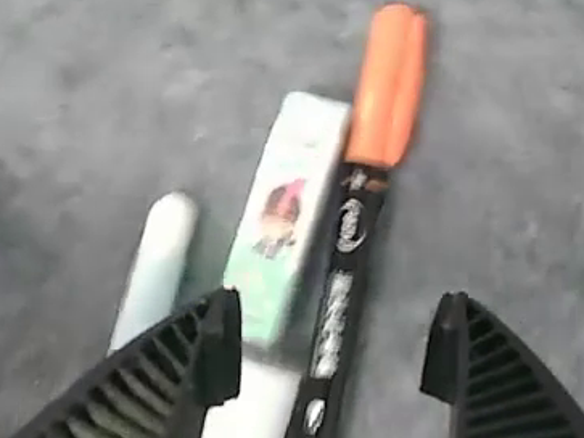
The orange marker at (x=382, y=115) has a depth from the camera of 17.6 cm.
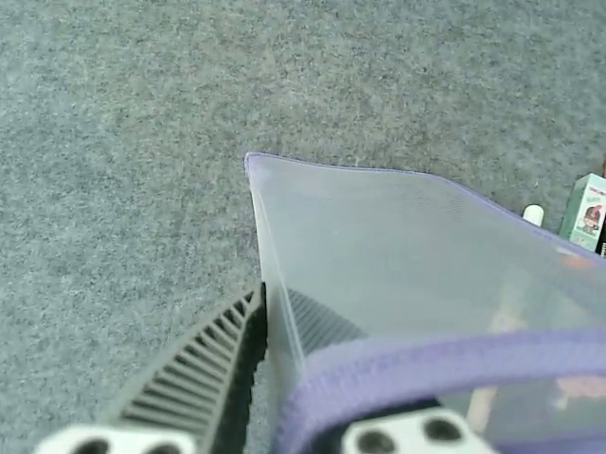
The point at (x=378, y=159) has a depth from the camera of 25.1 cm.
